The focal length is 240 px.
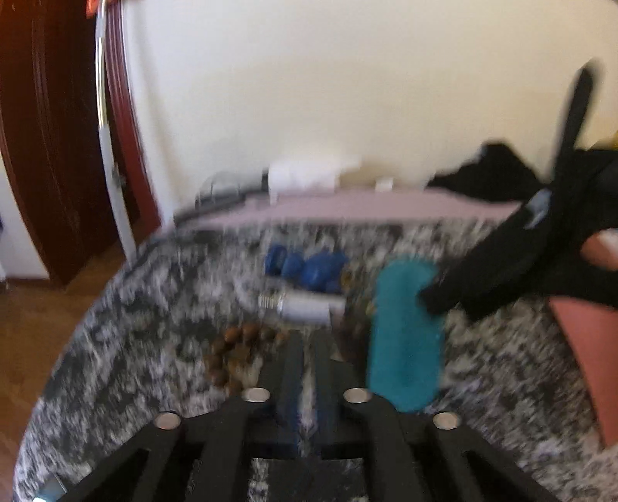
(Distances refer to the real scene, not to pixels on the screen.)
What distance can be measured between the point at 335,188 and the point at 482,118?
449 millimetres

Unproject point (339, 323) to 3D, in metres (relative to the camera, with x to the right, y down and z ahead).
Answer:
(0.040, 0.072, 0.286)

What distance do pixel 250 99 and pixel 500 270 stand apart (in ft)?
2.128

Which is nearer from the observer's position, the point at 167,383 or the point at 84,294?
the point at 167,383

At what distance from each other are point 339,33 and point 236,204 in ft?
1.593

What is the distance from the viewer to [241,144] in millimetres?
651

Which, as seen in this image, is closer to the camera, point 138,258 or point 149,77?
point 138,258

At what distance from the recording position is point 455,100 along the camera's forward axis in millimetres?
492

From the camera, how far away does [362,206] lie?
508 mm

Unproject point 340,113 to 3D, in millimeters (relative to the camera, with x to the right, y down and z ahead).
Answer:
(91, -351, 569)

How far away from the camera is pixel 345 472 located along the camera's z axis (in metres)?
0.156

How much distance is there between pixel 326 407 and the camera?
0.072 meters

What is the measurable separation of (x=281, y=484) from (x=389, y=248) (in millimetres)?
341

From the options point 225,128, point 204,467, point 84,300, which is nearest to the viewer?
point 204,467

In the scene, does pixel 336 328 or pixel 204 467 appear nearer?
pixel 204 467

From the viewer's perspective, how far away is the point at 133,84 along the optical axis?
1.847 ft

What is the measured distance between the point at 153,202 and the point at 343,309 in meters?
0.793

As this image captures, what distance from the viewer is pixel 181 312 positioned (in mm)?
316

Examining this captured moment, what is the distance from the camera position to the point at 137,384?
0.225 m

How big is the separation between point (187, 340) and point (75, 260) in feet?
5.230

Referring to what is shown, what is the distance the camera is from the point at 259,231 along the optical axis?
46.9 centimetres

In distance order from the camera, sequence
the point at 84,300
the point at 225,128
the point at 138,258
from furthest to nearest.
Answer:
the point at 84,300, the point at 225,128, the point at 138,258

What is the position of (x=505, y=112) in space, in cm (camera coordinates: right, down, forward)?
(53.8, -38.7, 47.0)
